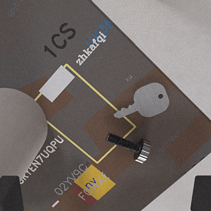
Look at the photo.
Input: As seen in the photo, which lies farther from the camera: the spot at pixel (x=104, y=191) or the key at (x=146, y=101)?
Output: The spot at pixel (x=104, y=191)
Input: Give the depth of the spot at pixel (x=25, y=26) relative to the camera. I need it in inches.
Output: 6.7 inches
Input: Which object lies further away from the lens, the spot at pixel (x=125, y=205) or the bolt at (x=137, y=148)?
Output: The spot at pixel (x=125, y=205)
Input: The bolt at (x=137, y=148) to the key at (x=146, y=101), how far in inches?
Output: 1.5 inches
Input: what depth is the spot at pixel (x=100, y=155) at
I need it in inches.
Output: 7.9 inches
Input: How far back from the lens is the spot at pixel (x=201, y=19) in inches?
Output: 39.9 inches
